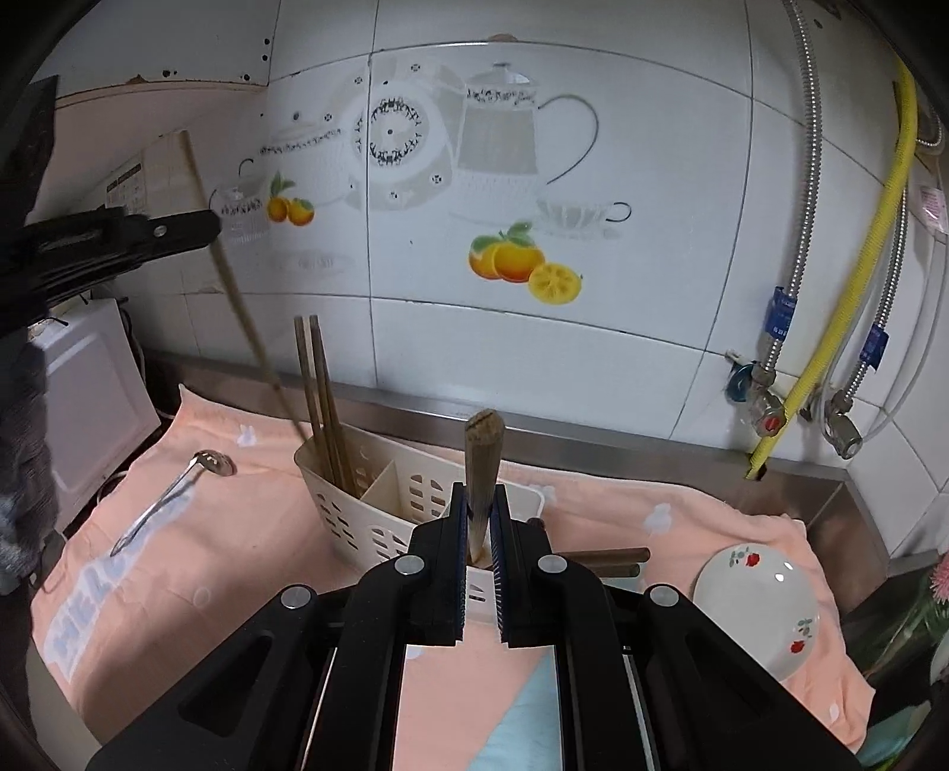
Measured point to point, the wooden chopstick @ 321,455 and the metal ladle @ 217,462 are twenty-four centimetres apart.
